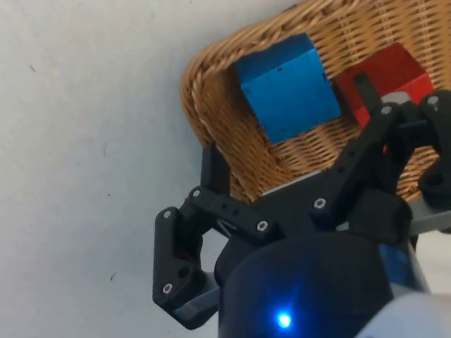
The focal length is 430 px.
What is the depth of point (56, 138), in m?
0.36
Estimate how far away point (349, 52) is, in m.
0.31
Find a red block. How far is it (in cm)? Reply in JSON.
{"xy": [392, 70], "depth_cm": 28.3}
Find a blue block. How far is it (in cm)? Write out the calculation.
Position in the image: (285, 86)
Endpoints: (250, 104), (324, 73)
Size in the image = √((324 - 250)² + (104 - 73)²) = 80 px
Real size ≈ 4.8 cm
Depth = focal length × real size / size in the image = 430 × 4.8 / 80 = 25.8 cm
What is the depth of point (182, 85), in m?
0.26
